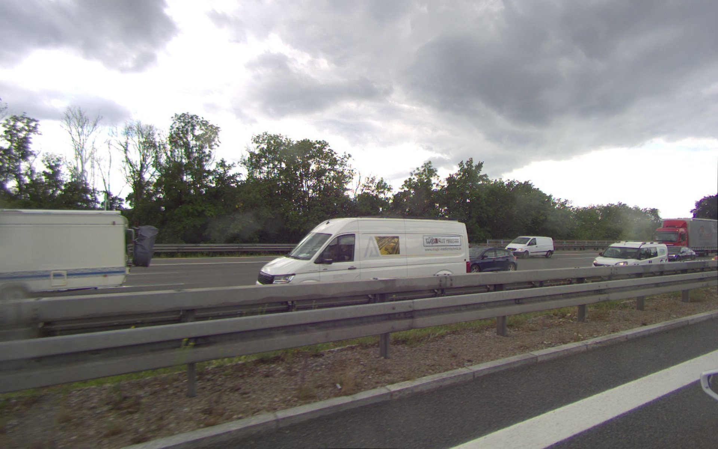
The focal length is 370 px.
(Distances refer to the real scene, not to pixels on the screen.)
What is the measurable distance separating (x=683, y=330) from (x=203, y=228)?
51.2 m

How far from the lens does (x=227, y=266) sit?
63.6ft

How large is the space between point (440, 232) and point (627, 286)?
18.7ft

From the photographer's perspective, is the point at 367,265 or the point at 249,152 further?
the point at 249,152

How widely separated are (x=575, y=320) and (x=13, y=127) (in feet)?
240

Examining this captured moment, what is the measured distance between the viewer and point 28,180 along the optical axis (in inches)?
2137

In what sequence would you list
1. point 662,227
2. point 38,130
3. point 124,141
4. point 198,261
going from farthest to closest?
point 38,130 → point 124,141 → point 662,227 → point 198,261

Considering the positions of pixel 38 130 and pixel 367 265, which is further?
pixel 38 130

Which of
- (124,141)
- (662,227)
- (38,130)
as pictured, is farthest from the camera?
(38,130)

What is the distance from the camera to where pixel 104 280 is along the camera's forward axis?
10587mm

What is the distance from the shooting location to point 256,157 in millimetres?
55672

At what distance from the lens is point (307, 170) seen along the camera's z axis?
59.0m

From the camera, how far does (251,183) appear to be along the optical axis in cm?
5127

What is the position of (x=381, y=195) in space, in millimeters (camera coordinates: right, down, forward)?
(3365, -5311, 63289)

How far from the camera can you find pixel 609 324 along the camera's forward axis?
551cm

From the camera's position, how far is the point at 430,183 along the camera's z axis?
58.6 m

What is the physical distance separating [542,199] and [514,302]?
5513cm

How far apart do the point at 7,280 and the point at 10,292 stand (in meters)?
0.52

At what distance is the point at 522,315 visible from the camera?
6.27 m

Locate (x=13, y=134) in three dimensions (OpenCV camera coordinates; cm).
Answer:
(-5065, -1296, 5354)

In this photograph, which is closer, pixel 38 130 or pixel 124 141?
pixel 124 141

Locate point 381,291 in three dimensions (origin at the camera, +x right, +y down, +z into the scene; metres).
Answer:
(0.22, 0.69, 4.11)

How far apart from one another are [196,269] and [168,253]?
6210 millimetres
